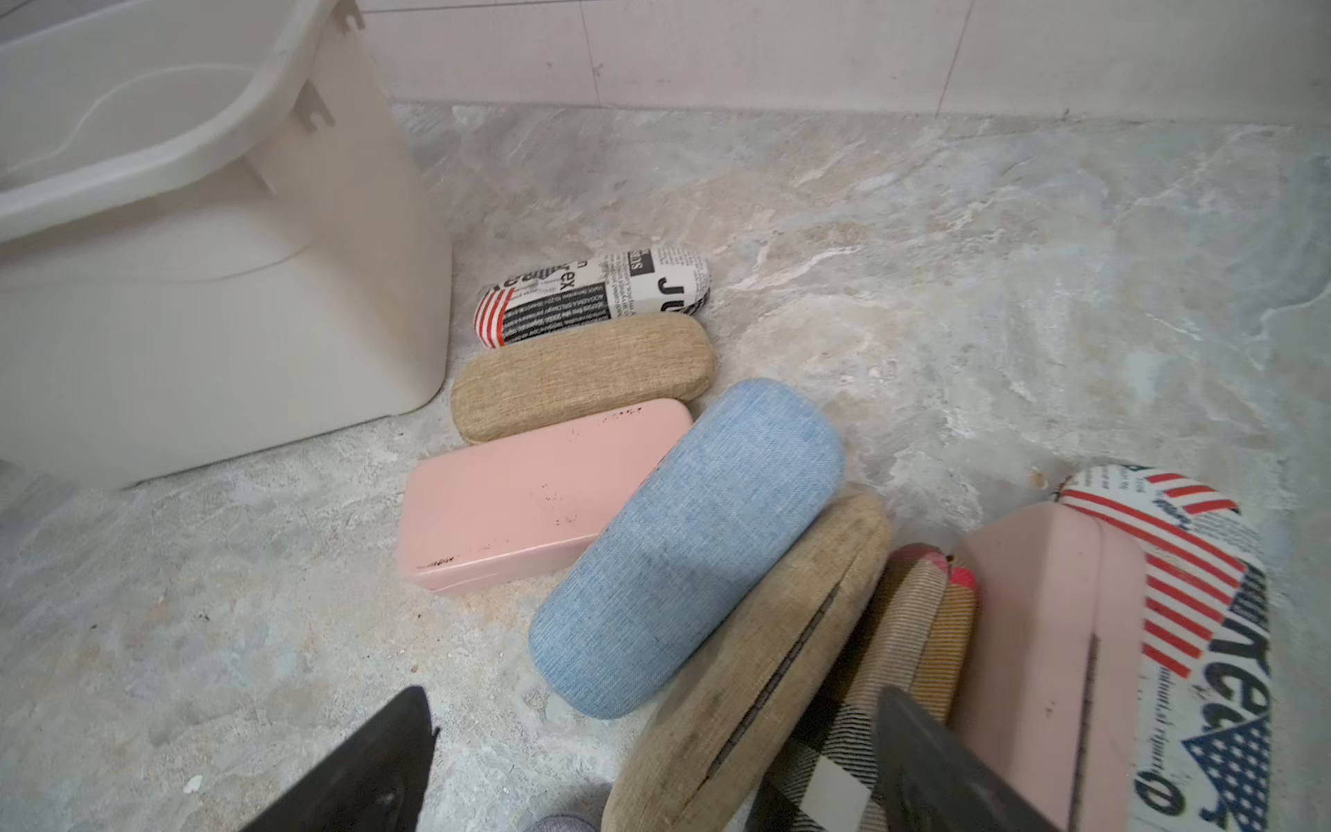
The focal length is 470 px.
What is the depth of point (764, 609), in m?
0.17
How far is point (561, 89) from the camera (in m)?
0.50
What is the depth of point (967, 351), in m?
0.28
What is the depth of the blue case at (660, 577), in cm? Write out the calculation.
Actual size ~ 15.7 cm
Opposite edges: (558, 694), (812, 405)
Apparent size = sqrt((812 - 558)**2 + (694 - 405)**2) = 385 px
Distance = focal length * actual size / apparent size = 470 * 15.7 / 385 = 19.2 cm
